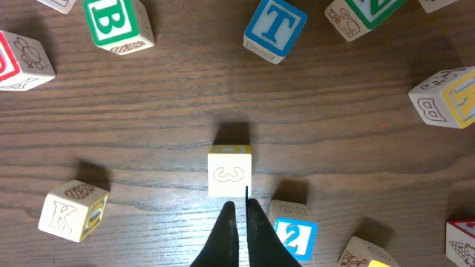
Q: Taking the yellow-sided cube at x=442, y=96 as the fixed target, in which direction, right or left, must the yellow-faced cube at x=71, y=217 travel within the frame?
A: Right
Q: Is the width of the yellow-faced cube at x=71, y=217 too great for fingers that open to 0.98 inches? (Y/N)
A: Y
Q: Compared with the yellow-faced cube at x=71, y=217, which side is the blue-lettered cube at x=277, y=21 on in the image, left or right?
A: Right
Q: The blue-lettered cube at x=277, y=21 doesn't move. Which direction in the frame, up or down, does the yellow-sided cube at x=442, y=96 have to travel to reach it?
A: Up
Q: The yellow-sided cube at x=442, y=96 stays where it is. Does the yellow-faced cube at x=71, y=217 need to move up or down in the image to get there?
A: Up
